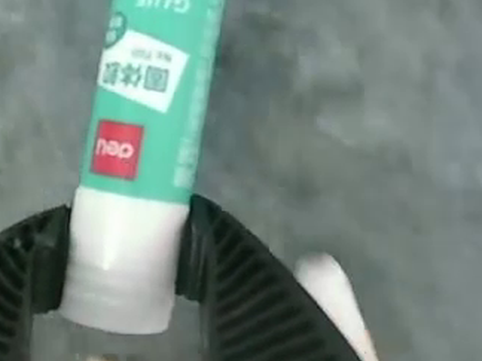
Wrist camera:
Operator: Distance of point (204, 239) from the lens? Use mm.
Robot: 118 mm
Operator: When you look at this picture and think about how far things are from the camera, which would you say is nearer, point (412, 273) or the glue stick near (158, 56)?
Robot: The glue stick near (158, 56)
Operator: Looking at this photo, is point (341, 153) or point (174, 11) farther from where the picture was taken?
Robot: Point (341, 153)
Operator: Which one is closer up, point (176, 256) or point (293, 109)?
Robot: Point (176, 256)
Operator: How far does the camera sit from point (310, 27)? Use mm.
Robot: 147 mm
Operator: how far away is point (174, 11) from the glue stick near (158, 56)
Use mm.
Robot: 9 mm
Operator: Estimate the true distance between point (176, 256) and point (293, 109). Use mm.
Robot: 45 mm
